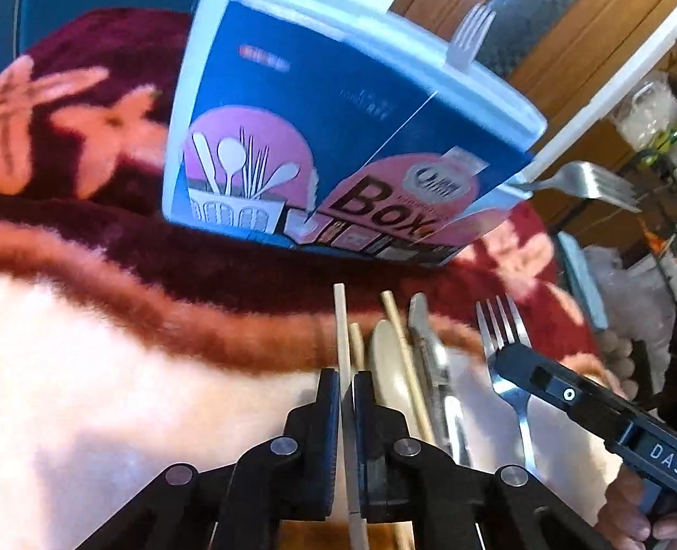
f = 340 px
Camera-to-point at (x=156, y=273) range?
The point at (x=156, y=273) sits about 5.2 in away.
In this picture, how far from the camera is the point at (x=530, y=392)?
Somewhere near 5.2 in.
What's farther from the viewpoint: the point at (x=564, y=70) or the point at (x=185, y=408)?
The point at (x=564, y=70) is deeper.
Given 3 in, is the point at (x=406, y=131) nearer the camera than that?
nope
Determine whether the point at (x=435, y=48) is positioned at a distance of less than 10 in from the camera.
yep
